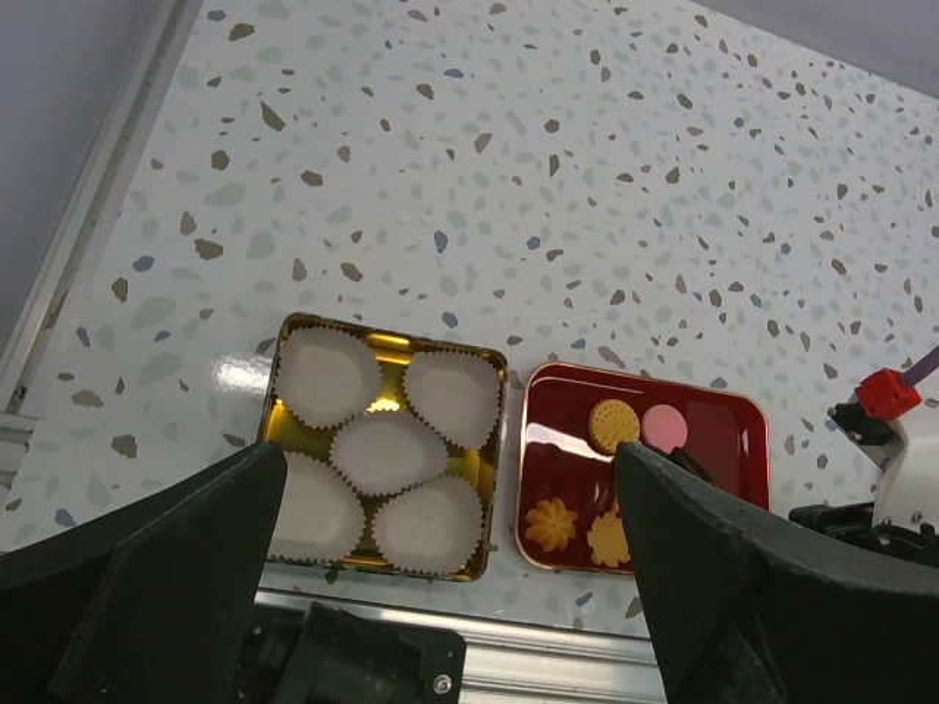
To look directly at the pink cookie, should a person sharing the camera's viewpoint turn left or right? right
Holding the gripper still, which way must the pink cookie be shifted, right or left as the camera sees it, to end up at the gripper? left
